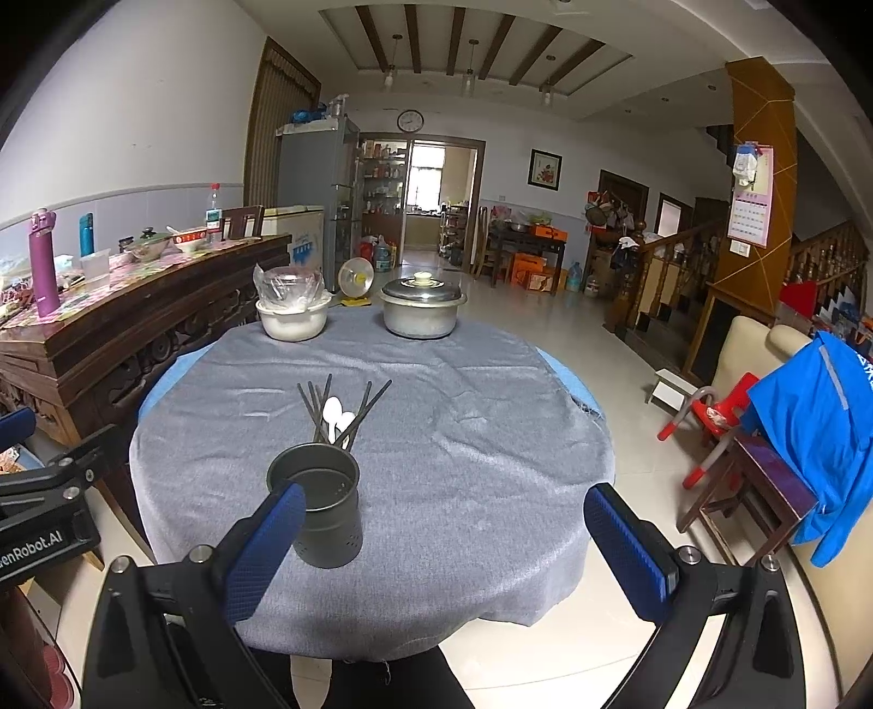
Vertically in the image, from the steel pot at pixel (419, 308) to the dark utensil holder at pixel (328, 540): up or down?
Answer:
Down.
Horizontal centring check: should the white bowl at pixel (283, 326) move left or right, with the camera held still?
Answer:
Right.
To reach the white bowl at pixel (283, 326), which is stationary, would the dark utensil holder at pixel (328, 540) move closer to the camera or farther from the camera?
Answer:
Farther.
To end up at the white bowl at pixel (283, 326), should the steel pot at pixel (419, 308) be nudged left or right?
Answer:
Left.
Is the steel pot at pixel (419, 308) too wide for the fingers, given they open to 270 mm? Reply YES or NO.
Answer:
NO.
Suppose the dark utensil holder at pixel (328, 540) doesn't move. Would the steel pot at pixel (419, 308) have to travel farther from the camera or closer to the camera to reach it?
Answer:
Closer.
